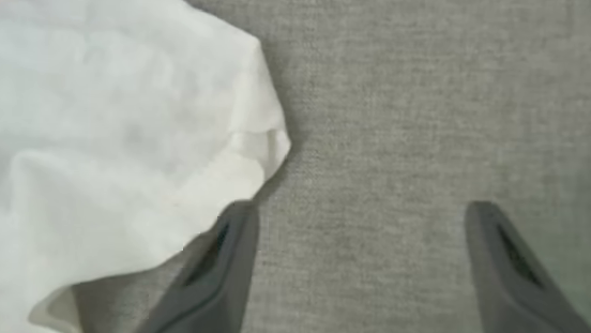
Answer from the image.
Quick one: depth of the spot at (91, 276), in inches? I'd estimate 5.7 in.
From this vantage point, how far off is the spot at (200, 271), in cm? 8.9 cm, roughly.
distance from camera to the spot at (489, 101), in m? About 0.128 m from the camera.
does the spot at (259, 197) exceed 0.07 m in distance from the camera Yes
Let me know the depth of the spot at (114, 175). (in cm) Close to 15.3 cm.
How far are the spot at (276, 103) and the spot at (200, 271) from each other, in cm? The distance is about 6.3 cm.
